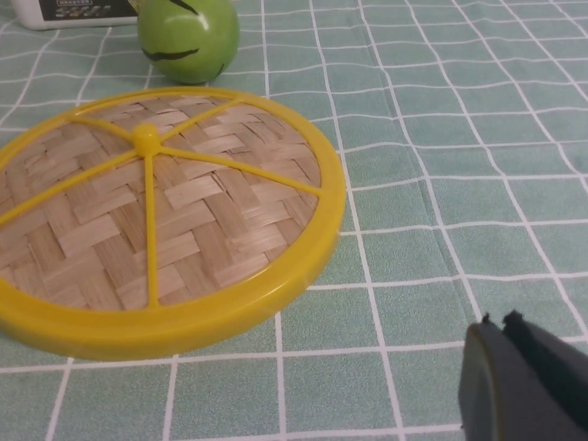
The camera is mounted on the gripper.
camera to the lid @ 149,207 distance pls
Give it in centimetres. 28.5
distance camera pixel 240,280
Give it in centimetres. 26.2
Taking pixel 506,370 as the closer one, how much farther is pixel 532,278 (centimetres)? 19.3
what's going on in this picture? a round woven cover with a yellow rim sits on a pale green tiled surface, with a rounded green object behind it and a dark gripper at the lower right.
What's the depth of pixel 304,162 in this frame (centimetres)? 32.3
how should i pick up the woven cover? by the small knob in its middle
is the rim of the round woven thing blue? no, it's yellow
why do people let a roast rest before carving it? resting helps the meat hold on to its juices when it's cut.
